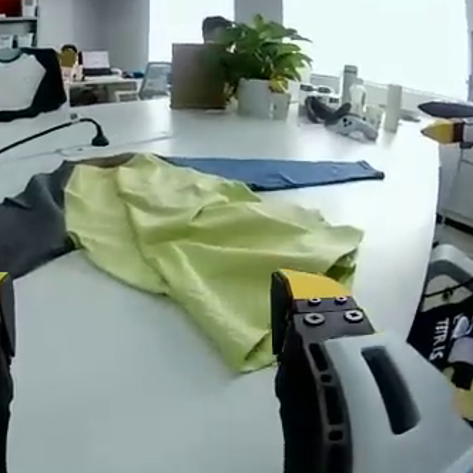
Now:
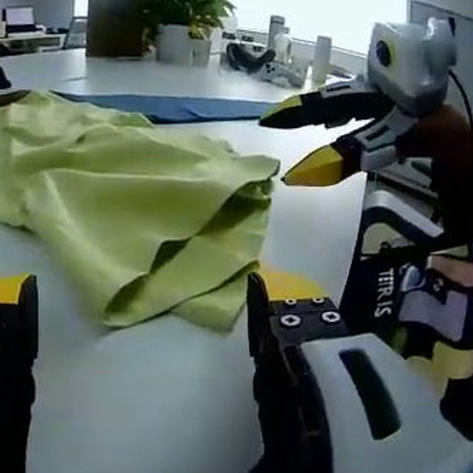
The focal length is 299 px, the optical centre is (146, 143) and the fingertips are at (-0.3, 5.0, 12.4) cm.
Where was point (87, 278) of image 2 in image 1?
[227, 338]
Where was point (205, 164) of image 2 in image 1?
[306, 237]
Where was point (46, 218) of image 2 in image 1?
[187, 289]
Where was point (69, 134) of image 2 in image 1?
[188, 207]
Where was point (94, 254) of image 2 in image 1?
[230, 318]
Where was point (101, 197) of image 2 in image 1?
[227, 269]
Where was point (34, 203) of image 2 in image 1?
[172, 274]
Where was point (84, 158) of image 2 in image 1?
[204, 231]
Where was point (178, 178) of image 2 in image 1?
[288, 253]
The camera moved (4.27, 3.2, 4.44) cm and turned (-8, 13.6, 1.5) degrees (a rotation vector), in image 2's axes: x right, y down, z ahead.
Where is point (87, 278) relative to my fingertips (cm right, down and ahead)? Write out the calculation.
Match in image 1: (227, 338)
Lens distortion: too large to triangulate
Depth by eye: about 13.1 cm
Right of the camera: about -2.8 cm
Down from the camera: about 6.5 cm
Offset = (right, down, depth) - fingertips = (-2.8, 6.5, 13.1) - (-0.3, 5.0, 12.4) = (-2.5, 1.5, 0.7) cm
Between the fingers? maybe
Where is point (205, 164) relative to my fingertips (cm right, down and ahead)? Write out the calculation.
Match in image 1: (306, 237)
Lens distortion: too large to triangulate
Depth by eye: about 24.3 cm
Right of the camera = (x - centre x) * depth / focal length = (205 - 146) * 24.3 / 299 = 4.8 cm
Down from the camera = (y - centre y) * depth / focal length = (164 - 143) * 24.3 / 299 = 1.7 cm
Offset = (right, down, depth) - fingertips = (4.8, 1.7, 24.3) - (-0.3, 5.0, 12.4) = (5.1, -3.3, 11.9) cm
Between the fingers? no
